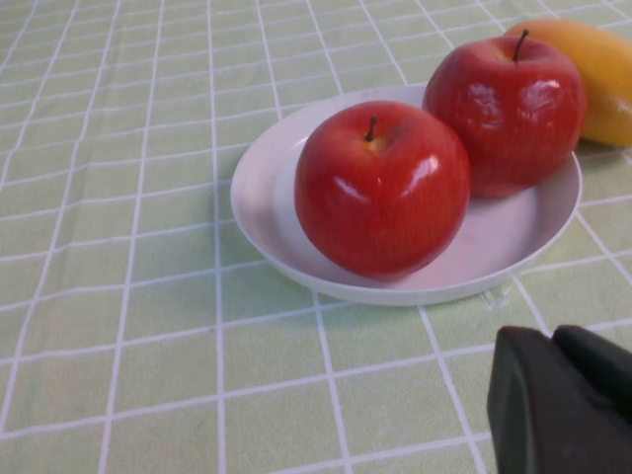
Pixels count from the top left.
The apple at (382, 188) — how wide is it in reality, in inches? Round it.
3
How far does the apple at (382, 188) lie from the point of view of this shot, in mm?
244
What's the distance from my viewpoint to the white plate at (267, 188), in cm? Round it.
36
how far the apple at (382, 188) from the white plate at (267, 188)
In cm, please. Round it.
13
